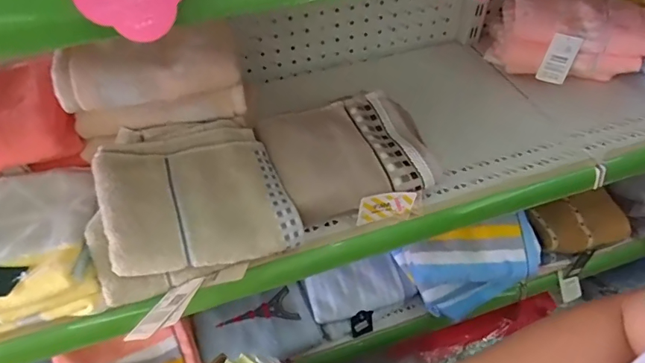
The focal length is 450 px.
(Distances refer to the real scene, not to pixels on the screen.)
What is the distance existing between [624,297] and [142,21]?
0.44 m

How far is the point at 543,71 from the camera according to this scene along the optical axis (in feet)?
2.26

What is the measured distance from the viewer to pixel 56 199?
0.49 meters

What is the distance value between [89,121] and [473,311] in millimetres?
686

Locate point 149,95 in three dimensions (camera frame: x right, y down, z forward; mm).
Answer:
(-193, -96, 509)

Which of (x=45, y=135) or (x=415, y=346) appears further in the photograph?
(x=415, y=346)

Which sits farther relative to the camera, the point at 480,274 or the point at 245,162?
the point at 480,274

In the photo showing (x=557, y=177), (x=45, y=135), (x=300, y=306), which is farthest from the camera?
(x=300, y=306)

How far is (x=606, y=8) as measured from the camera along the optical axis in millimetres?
682

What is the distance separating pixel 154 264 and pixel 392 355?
0.74m

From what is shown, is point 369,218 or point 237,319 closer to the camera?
point 369,218

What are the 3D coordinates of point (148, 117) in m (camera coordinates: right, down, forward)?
(-0.202, -0.074, 0.526)

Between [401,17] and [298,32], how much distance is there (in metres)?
0.19

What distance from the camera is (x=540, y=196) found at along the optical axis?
0.58 metres

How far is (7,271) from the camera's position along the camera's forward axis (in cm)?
42.3

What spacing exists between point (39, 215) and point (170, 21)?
344mm

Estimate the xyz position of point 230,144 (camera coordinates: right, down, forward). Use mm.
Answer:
(-107, -43, 529)

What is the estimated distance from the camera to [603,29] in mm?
654

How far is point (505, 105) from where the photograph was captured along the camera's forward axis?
0.87 meters

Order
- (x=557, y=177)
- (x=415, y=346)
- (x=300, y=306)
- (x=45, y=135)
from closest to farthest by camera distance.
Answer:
(x=45, y=135) → (x=557, y=177) → (x=300, y=306) → (x=415, y=346)

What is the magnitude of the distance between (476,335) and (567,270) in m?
0.26

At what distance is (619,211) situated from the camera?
2.803ft

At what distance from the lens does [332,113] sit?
1.878 ft
